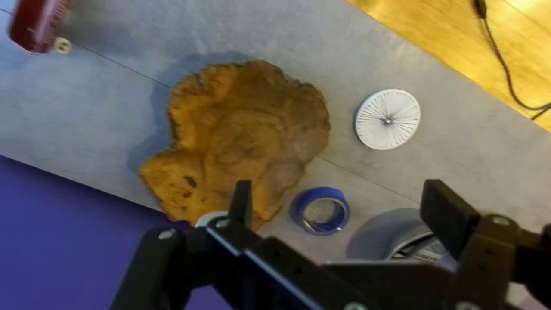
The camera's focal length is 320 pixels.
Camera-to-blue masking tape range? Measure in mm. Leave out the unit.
560
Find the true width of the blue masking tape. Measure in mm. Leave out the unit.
107
